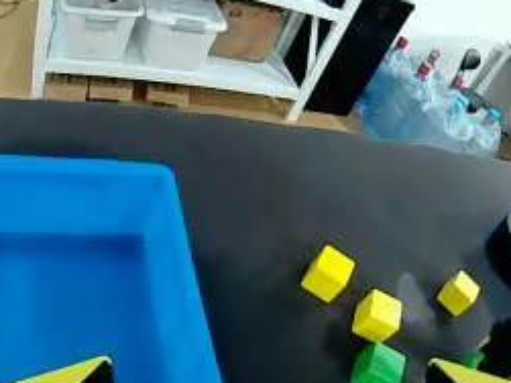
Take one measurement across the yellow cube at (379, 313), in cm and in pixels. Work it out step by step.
Actual size ≈ 4.2 cm
Edge pixels: (367, 339), (389, 295)
Size in the image = √((389 - 367)² + (339 - 295)²) = 49 px
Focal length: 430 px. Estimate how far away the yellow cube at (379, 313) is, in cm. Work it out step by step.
Depth = focal length · actual size / size in the image = 430 · 4.2 / 49 = 36.9 cm
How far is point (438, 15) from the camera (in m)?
2.181
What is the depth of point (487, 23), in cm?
228.2
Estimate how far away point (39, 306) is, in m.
0.255
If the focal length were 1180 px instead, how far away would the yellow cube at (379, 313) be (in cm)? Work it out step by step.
Depth = focal length · actual size / size in the image = 1180 · 4.2 / 49 = 101.1 cm
